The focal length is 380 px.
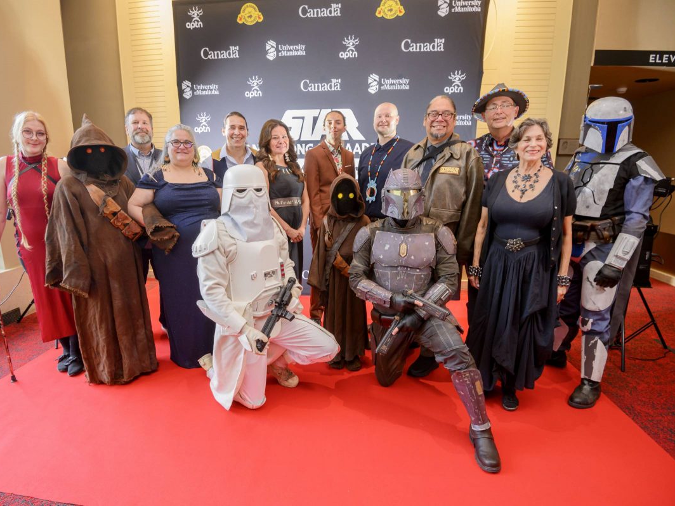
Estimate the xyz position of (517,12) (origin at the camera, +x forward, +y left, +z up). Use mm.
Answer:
(4855, -2251, 3011)

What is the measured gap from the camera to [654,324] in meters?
3.76

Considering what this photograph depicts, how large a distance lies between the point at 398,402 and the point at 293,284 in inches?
46.2

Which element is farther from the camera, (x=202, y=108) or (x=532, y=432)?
(x=202, y=108)

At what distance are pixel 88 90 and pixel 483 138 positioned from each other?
5444 mm

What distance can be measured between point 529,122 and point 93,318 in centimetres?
347

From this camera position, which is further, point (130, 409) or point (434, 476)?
point (130, 409)

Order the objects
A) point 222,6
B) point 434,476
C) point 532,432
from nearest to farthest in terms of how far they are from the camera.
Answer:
point 434,476, point 532,432, point 222,6

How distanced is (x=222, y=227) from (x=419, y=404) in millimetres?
1901

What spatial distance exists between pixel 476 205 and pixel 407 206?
86 cm

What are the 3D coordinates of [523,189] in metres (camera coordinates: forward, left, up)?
(2.64, -1.26, 0.43)

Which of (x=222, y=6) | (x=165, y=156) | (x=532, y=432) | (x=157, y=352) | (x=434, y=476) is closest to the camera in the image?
(x=434, y=476)

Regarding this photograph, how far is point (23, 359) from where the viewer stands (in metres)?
3.47

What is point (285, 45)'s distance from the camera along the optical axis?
5082 millimetres

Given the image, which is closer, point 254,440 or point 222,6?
point 254,440

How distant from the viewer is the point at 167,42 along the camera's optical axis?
527cm

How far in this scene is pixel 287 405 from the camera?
9.12ft

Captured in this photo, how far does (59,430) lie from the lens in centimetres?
249

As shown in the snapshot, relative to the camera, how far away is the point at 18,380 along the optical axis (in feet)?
10.1

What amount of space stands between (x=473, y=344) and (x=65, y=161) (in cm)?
365

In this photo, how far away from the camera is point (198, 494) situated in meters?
2.01

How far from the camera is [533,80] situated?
5010mm

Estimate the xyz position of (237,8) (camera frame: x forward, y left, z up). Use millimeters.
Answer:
(5047, 1344, 3277)
